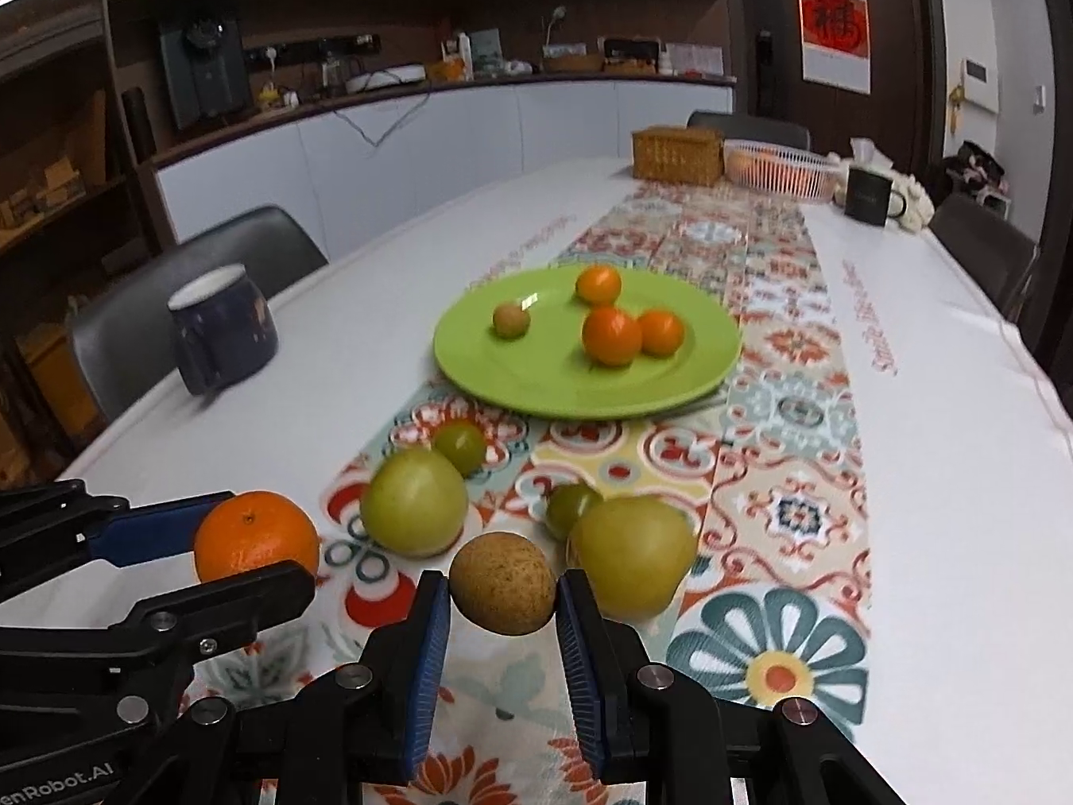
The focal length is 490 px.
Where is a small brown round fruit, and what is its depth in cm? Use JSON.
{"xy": [504, 582], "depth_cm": 10.7}
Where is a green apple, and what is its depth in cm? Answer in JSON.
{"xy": [414, 502], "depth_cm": 19.9}
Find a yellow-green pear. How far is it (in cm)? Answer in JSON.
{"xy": [635, 558], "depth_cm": 16.4}
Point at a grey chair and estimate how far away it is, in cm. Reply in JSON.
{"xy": [210, 256], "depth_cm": 49.3}
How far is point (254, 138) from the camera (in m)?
0.822
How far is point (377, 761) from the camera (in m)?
0.062
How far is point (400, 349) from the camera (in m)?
0.375
